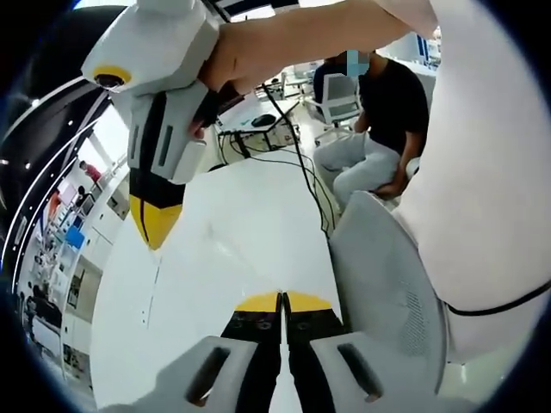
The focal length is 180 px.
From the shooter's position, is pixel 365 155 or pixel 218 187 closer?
pixel 218 187

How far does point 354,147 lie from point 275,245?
2.465ft

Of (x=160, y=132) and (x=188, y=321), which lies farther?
(x=188, y=321)

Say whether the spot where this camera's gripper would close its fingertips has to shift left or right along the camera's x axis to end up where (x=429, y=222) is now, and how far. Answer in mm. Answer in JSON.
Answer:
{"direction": "right", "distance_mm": 192}

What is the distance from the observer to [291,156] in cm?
71.5

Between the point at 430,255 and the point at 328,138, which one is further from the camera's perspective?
the point at 328,138

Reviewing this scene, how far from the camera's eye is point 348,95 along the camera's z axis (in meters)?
1.504

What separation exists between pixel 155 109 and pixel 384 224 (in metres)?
0.327

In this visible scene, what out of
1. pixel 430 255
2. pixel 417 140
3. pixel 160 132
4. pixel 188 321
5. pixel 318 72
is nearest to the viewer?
pixel 160 132

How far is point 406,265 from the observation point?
8.23 inches

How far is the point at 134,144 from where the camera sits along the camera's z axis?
10.6 cm

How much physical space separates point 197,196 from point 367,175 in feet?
2.507

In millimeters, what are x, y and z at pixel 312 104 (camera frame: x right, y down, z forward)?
(333, -1086, 1699)

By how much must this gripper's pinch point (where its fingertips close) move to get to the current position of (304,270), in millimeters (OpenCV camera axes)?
(56, 94, 267)

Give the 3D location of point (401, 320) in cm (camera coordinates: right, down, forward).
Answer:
(18.3, 17.2, 18.9)

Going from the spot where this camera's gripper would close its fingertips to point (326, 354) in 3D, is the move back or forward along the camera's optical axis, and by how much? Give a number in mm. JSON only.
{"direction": "back", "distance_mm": 78}

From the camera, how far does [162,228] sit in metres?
0.123

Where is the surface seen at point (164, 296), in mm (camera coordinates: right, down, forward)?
(-370, 285, 438)

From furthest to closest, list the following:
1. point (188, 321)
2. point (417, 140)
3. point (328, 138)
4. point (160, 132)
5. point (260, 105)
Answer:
point (328, 138)
point (260, 105)
point (417, 140)
point (188, 321)
point (160, 132)

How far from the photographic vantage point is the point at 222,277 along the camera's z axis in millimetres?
438

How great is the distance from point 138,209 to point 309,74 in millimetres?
4039

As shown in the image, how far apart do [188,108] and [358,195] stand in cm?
30.7

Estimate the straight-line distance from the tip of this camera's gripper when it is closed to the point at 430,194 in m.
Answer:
0.215

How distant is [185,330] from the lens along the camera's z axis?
0.350 m

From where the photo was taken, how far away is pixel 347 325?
0.962 ft

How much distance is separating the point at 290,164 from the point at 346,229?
1.297 feet

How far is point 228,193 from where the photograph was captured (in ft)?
2.225
